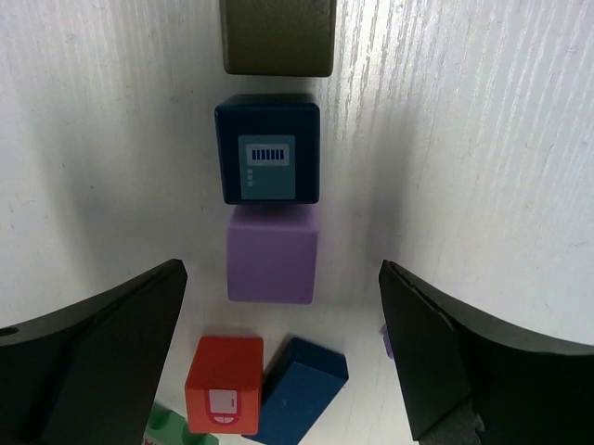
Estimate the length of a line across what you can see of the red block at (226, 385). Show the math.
True span ≈ 3.1 cm
Edge pixels: (186, 384), (261, 386)
Span in pixels = √((261 − 186)² + (386 − 384)²) = 75 px
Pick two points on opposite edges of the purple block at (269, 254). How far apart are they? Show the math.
True span ≈ 2.9 cm
Edge pixels: (227, 254), (316, 254)
Span in pixels = 316 − 227 = 89 px
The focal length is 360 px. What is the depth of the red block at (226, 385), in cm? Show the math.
Distance from the camera = focal length × true span ÷ span in pixels = 360 × 3.1 ÷ 75 = 14.9 cm
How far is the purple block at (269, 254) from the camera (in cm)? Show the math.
Distance from the camera = focal length × true span ÷ span in pixels = 360 × 2.9 ÷ 89 = 11.7 cm
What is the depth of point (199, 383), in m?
0.147
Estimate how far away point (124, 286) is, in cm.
11.0
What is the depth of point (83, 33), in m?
0.117
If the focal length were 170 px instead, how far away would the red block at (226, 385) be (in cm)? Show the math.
Distance from the camera = focal length × true span ÷ span in pixels = 170 × 3.1 ÷ 75 = 7.0 cm
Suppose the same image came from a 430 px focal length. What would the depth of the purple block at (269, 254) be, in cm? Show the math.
Distance from the camera = focal length × true span ÷ span in pixels = 430 × 2.9 ÷ 89 = 14.0 cm
